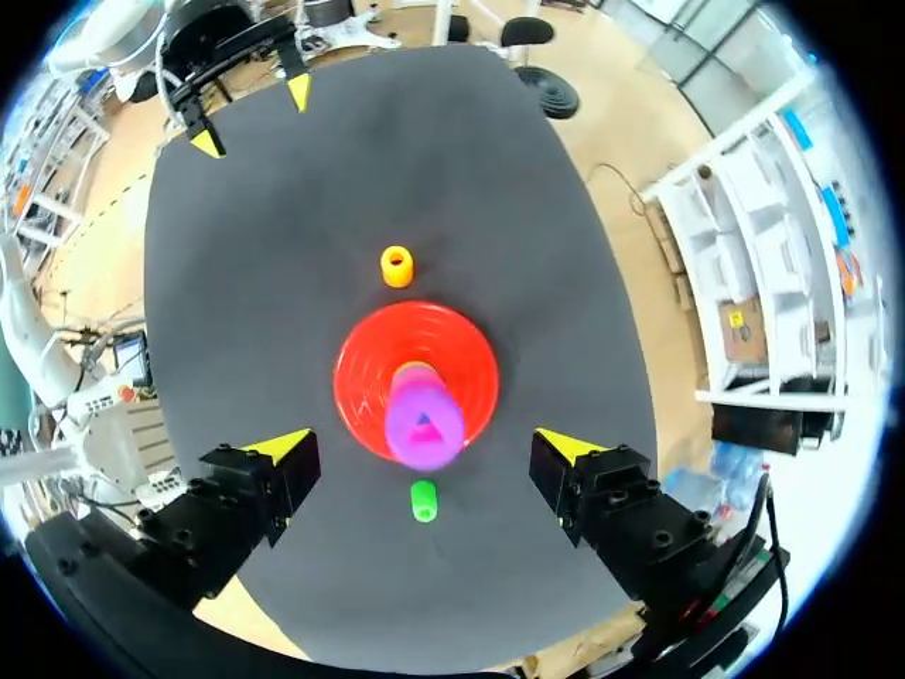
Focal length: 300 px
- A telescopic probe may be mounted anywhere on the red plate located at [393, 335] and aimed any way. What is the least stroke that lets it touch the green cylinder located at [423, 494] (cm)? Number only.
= 4
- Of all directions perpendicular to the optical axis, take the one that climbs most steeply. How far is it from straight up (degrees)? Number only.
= 83
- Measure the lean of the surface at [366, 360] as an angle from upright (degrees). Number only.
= 87
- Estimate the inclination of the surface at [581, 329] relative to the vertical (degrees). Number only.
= 90
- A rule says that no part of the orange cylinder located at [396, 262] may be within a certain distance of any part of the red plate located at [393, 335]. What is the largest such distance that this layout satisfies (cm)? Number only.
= 2
